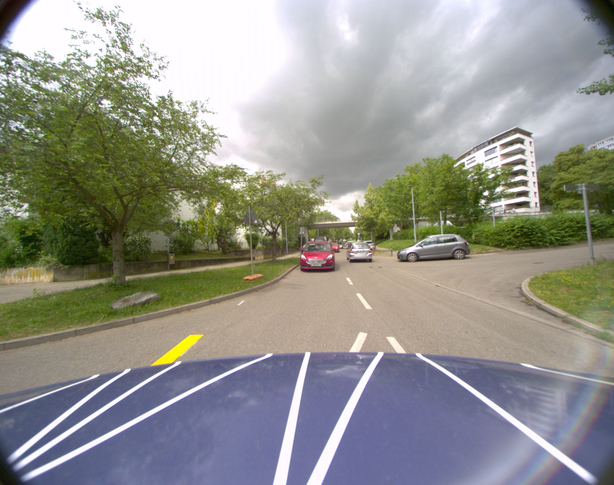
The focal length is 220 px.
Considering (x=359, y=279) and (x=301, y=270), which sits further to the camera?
(x=301, y=270)

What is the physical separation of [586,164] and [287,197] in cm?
2008

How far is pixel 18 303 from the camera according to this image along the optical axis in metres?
6.94

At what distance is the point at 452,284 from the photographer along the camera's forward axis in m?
7.86

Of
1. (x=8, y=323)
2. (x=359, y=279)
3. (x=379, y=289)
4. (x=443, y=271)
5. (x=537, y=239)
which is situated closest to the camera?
(x=8, y=323)

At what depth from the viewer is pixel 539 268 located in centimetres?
929

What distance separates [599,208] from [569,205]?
2360 mm

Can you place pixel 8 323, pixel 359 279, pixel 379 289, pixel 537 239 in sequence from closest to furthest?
pixel 8 323 < pixel 379 289 < pixel 359 279 < pixel 537 239

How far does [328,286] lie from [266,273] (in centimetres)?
438

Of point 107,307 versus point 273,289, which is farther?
point 273,289

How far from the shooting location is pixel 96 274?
36.5ft

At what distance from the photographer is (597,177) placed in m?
13.9

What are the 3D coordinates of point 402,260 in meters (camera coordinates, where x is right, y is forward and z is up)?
(6.19, 14.14, -1.03)

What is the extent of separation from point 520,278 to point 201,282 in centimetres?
1241

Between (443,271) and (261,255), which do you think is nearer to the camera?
(443,271)

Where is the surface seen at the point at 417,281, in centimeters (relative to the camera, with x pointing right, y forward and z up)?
(447, 881, -149)

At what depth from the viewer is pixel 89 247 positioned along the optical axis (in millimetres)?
10678

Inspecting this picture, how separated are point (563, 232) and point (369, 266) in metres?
12.7

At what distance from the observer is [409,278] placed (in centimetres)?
934

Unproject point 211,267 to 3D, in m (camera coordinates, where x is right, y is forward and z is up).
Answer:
(-7.17, 16.01, -1.63)

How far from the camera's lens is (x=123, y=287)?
6.83m

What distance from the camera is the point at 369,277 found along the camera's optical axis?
10.3 metres

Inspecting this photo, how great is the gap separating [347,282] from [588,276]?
715cm
